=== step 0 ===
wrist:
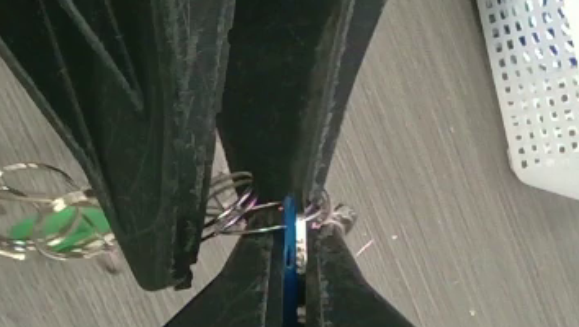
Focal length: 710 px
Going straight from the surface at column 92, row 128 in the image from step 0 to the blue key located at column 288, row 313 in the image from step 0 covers 65 mm.
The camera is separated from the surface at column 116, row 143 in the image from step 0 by 137 mm.
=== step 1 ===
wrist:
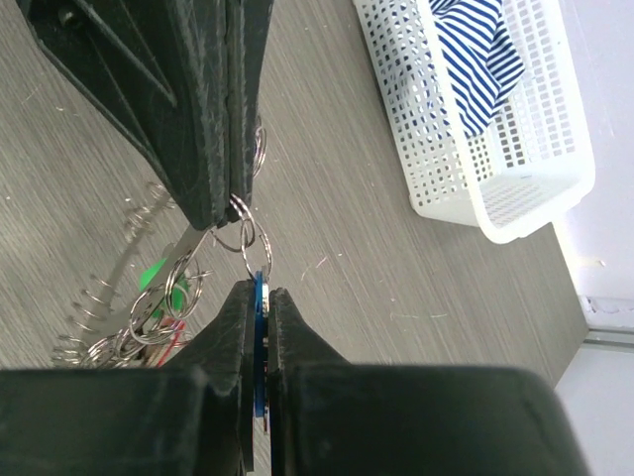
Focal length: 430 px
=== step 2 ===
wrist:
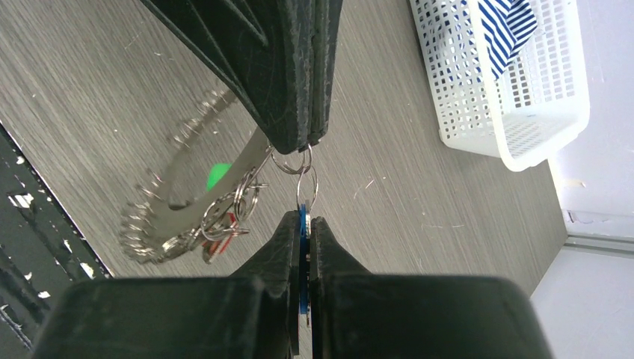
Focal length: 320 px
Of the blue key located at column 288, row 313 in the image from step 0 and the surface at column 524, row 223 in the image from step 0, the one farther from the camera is the surface at column 524, row 223 in the image from step 0.
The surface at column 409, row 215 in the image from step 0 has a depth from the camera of 460 mm.
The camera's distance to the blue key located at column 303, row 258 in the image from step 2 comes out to 96 mm.
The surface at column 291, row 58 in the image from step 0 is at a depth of 142 mm.
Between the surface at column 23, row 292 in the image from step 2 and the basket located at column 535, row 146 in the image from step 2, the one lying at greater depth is the basket located at column 535, row 146 in the image from step 2.
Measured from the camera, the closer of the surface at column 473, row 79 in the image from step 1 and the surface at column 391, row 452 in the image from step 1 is the surface at column 391, row 452 in the image from step 1.
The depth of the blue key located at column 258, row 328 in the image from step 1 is 103 mm.
